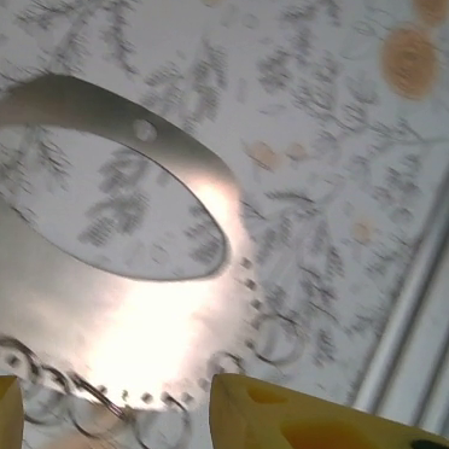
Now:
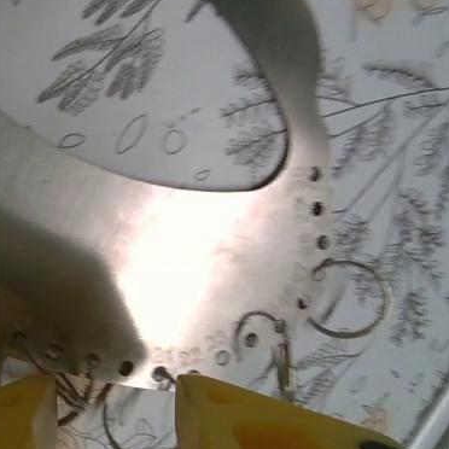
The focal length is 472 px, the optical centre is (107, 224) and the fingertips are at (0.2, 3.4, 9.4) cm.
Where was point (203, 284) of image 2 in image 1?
[186, 338]
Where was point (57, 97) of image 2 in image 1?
[89, 236]
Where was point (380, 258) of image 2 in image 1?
[296, 310]
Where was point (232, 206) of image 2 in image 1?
[198, 288]
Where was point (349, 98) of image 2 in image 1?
[260, 215]
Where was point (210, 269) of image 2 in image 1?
[190, 329]
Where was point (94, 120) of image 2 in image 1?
[112, 247]
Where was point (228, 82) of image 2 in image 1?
[186, 215]
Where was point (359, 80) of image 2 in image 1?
[264, 203]
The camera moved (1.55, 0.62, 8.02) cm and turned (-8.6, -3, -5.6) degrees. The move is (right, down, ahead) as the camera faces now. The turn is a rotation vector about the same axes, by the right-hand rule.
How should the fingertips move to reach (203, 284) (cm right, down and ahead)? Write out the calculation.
Match in image 1: (186, 338)
Lens distortion: small, but the shift is too small to rely on once the turn is undone
Depth by eye ≈ 12.6 cm
Right of the camera = (x - centre x) * depth / focal length = (203 - 107) * 12.6 / 472 = 2.6 cm
Down from the camera = (y - centre y) * depth / focal length = (284 - 224) * 12.6 / 472 = 1.6 cm
Offset = (right, down, depth) - fingertips = (2.6, 1.6, 12.6) - (0.2, 3.4, 9.4) = (2.4, -1.8, 3.2) cm
Is that point where the fingertips would close? no
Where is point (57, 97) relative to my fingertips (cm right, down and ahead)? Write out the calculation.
Match in image 1: (89, 236)
Lens distortion: small
With the camera's turn undone = (89, 236) rotated by (8.6, 3, 5.6) degrees = (116, 164)
Shift in y = 164 - 97 = 67 px
Pixels from centre = 164 - 224 = -60 px
Depth = (focal length * move down - pixels from centre * move ahead) / shift = (472 * 0.62 - (-60) * 8.02) / 67 = (292.64 - (-481.2)) / 67 = 773.84 / 67 = 11.5 cm
Right of the camera = (x - centre x) * depth / focal length = (57 - 107) * 11.5 / 472 = -1.2 cm
Down from the camera = (y - centre y) * depth / focal length = (97 - 224) * 11.5 / 472 = -3.1 cm
Offset = (right, down, depth) - fingertips = (-1.2, -3.1, 11.5) - (0.2, 3.4, 9.4) = (-1.4, -6.5, 2.1) cm
Is that point where the fingertips would close? no
